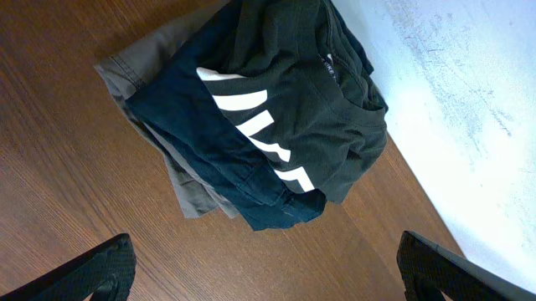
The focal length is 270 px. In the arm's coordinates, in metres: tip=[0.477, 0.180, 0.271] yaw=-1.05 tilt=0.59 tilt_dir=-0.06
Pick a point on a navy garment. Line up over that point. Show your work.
Navy garment: at (172, 104)
Going straight down, the gripper lands at: (196, 183)
Error right in the image ≈ -0.030 m
Error up in the image ≈ 0.086 m
Image right, in the arm's axes = (cos(yaw), sin(yaw)) = (cos(-1.05), sin(-1.05)) = (0.498, -0.867)
Image up, in the arm's axes = (-sin(yaw), cos(yaw)) = (0.867, 0.498)
Move = error right · image right + error up · image up = -0.030 · (0.498, -0.867) + 0.086 · (0.867, 0.498) = (0.060, 0.069) m
New position = tip + move = (0.477, 0.180) + (0.060, 0.069) = (0.537, 0.249) m
Distance to move = √(0.060² + 0.069²) = 0.091 m
Lined up already (within 0.02 m)? 0.091 ≥ 0.02, so no
